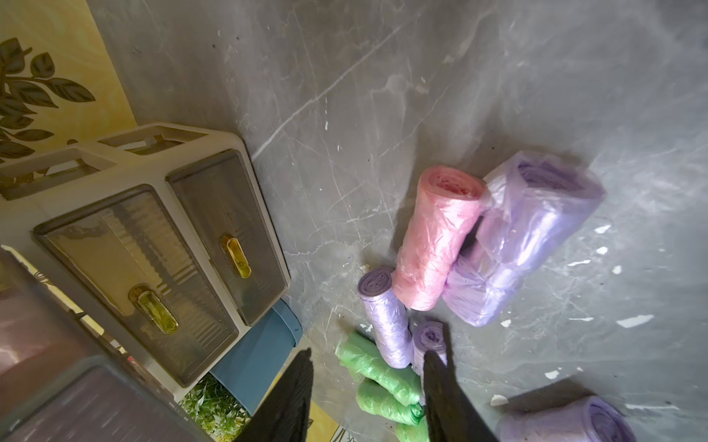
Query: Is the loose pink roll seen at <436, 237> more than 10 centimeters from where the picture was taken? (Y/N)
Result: Y
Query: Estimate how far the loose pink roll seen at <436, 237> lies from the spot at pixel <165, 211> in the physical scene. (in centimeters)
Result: As the crow flies, the spot at pixel <165, 211> to the loose pink roll seen at <436, 237> is 21.0 centimeters.
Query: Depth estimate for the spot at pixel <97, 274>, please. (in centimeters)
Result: Along the camera's viewing axis, the spot at pixel <97, 274> is 17.4 centimeters out.
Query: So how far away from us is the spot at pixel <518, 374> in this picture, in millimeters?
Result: The spot at pixel <518, 374> is at a depth of 216 millimeters.
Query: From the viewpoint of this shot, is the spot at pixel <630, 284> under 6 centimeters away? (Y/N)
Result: N
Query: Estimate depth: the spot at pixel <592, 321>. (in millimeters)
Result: In this image, the depth of the spot at pixel <592, 321> is roughly 158 millimeters.
